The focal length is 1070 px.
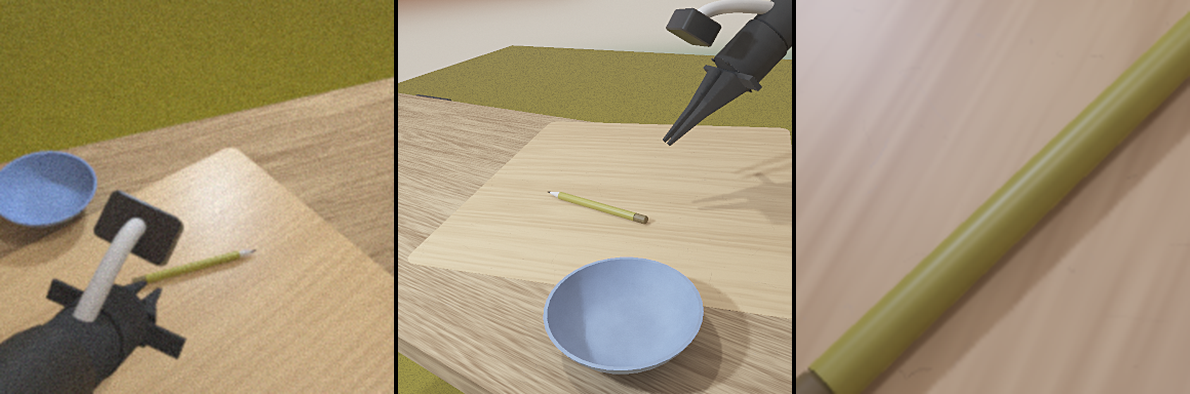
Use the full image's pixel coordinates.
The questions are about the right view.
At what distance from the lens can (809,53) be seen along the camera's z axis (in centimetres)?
24.2

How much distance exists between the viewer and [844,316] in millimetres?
206

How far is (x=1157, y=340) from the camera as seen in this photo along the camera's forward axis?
198 mm

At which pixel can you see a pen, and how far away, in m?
(995,225), 0.203 m

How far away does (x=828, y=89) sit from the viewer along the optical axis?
0.236 metres

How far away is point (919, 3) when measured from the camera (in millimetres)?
247
